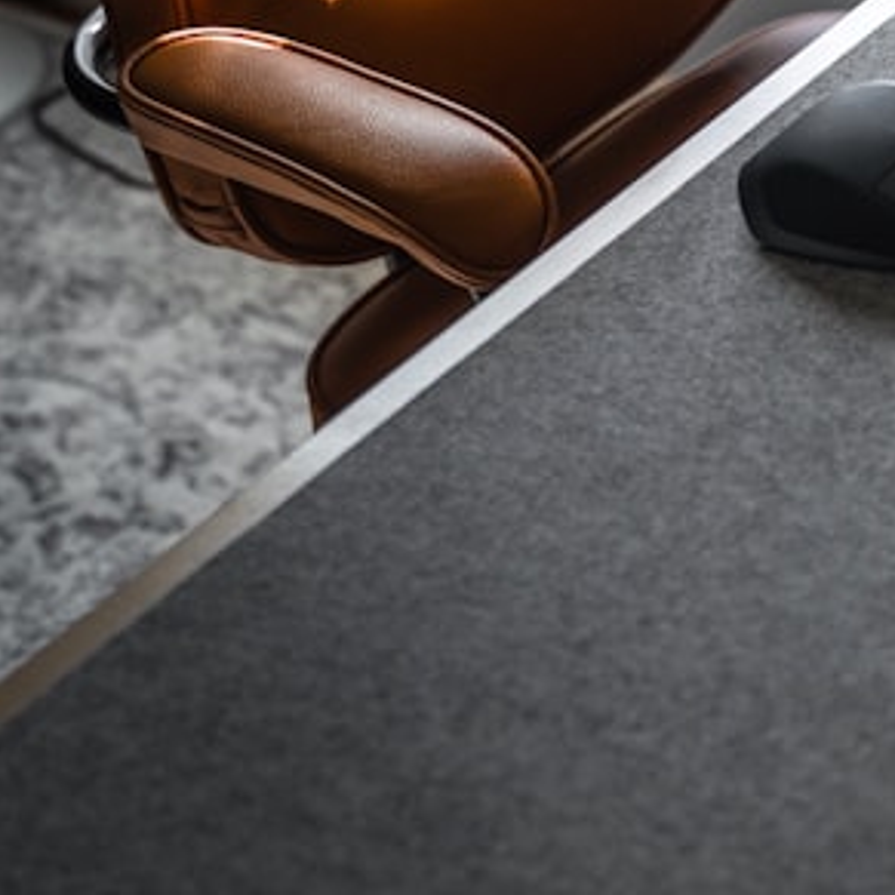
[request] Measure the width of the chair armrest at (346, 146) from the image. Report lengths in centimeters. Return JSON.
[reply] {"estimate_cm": 7}
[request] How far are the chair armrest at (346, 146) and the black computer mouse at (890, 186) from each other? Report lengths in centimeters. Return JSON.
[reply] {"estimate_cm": 33}
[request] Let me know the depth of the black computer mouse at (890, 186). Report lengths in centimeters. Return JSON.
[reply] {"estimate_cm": 175}
